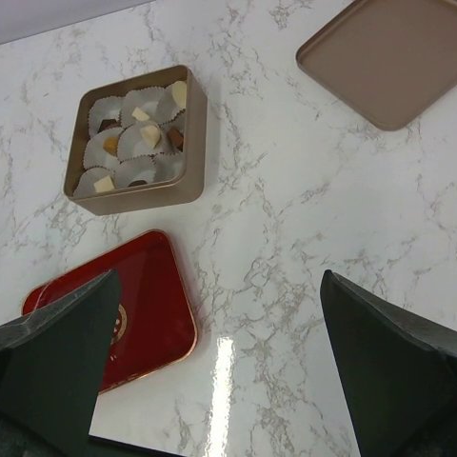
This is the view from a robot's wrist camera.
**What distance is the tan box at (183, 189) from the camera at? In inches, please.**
18.3 inches

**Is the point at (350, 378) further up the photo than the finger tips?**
no

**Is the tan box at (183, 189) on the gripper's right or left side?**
left

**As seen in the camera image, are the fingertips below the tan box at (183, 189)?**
yes

